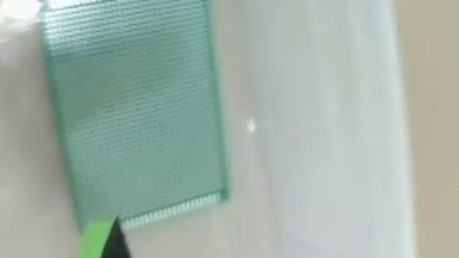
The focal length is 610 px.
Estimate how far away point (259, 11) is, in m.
0.289
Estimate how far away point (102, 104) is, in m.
0.284
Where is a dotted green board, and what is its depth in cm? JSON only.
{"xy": [127, 48], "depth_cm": 28.6}
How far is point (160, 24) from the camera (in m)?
0.292
